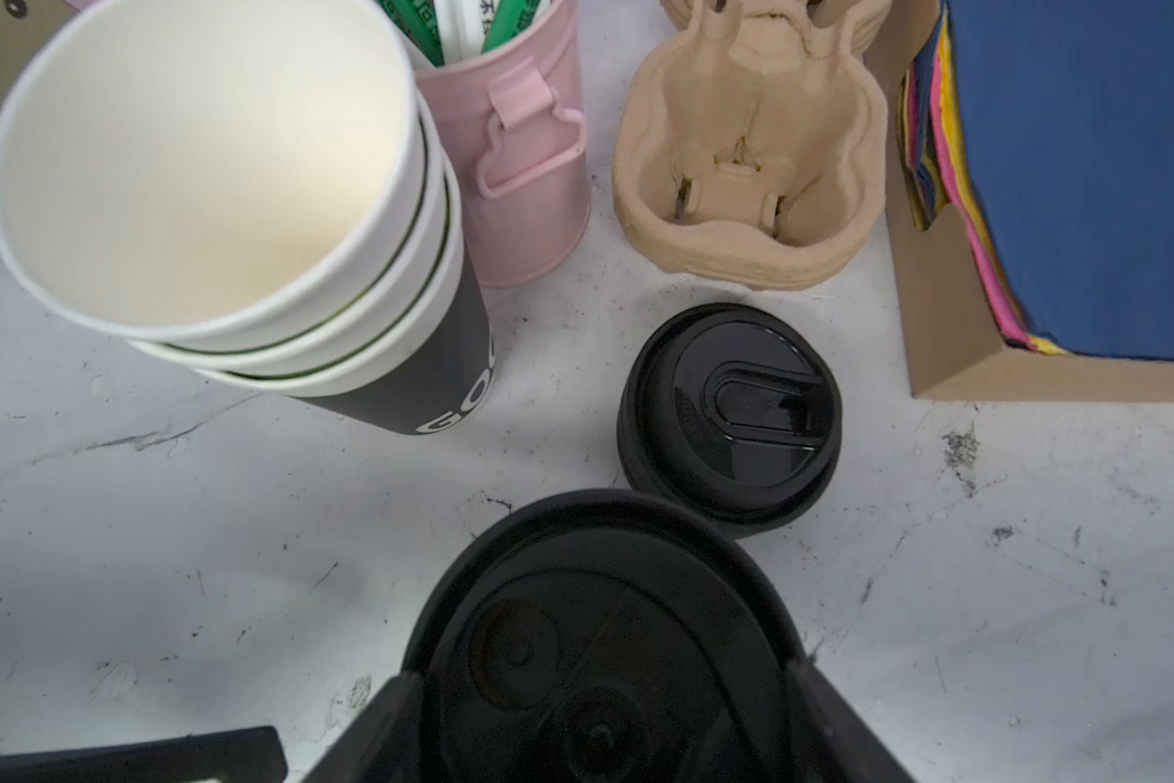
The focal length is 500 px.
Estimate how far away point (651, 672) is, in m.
0.09
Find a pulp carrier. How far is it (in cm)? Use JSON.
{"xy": [751, 154], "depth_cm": 24.5}
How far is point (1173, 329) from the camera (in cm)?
18.4
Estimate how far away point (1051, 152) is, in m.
0.20
